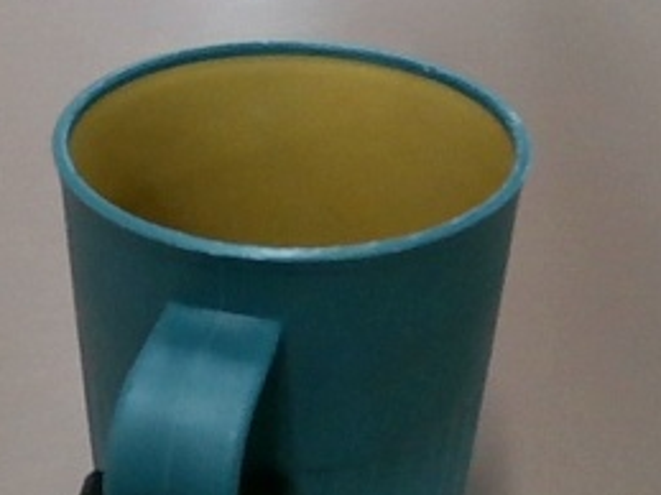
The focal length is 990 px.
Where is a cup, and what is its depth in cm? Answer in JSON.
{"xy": [292, 210], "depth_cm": 19.3}
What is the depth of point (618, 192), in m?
0.373
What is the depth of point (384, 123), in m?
0.183
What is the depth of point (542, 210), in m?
0.355
